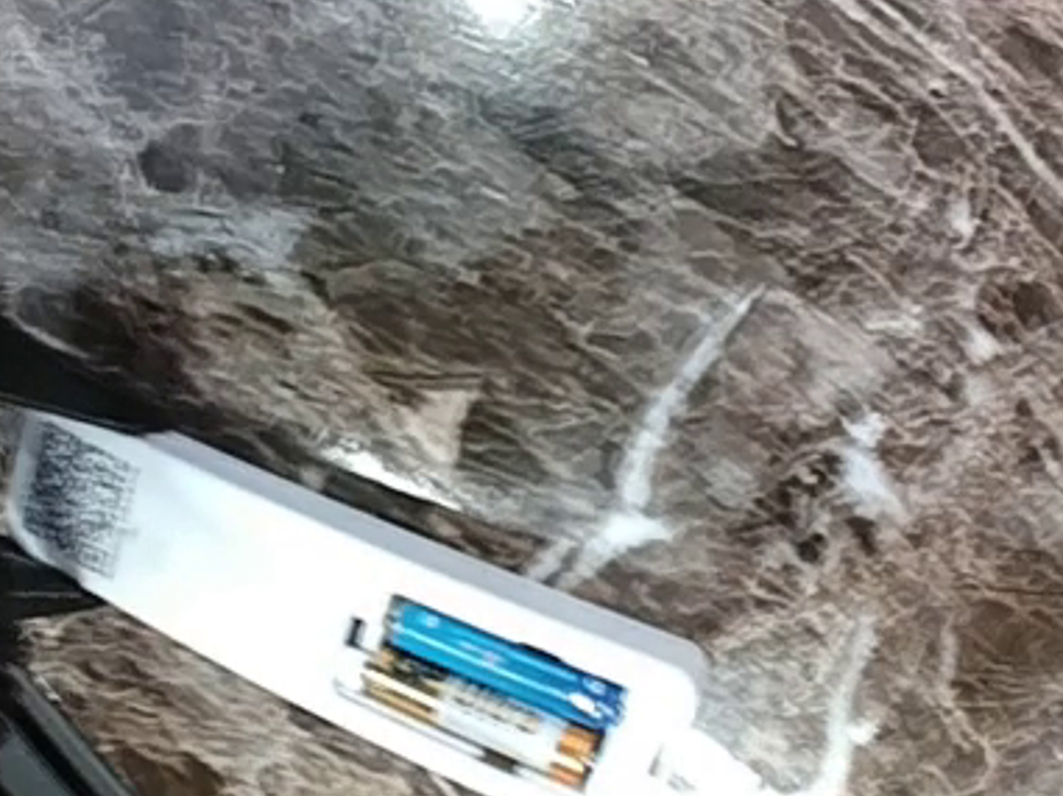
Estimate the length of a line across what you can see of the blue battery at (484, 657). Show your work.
Physical size ≈ 4.3 cm
Edge pixels: (389, 617), (620, 716)
Size in pixels = √((620 − 389)² + (716 − 617)²) = 251 px
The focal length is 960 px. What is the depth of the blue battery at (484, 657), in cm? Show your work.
Distance = focal length × physical size ÷ size in pixels = 960 × 4.3 ÷ 251 = 16.4 cm
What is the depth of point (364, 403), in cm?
18.7
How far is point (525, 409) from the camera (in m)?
0.175
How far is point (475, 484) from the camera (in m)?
0.178
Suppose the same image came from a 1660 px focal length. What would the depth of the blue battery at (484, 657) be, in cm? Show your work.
Distance = focal length × physical size ÷ size in pixels = 1660 × 4.3 ÷ 251 = 28.4 cm
